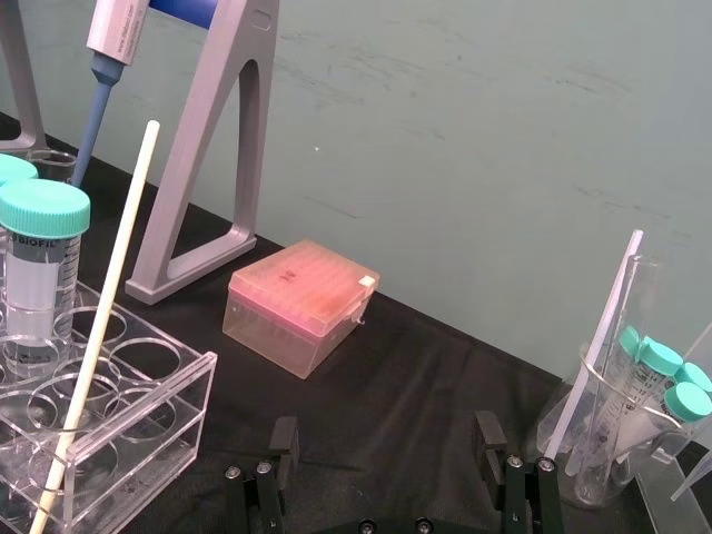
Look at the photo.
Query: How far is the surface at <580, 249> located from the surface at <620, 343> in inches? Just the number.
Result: 17.1
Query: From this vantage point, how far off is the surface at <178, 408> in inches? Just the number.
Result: 8.9
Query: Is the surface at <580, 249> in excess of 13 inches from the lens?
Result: yes
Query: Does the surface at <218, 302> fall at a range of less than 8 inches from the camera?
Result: no
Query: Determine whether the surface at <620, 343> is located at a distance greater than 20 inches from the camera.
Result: no
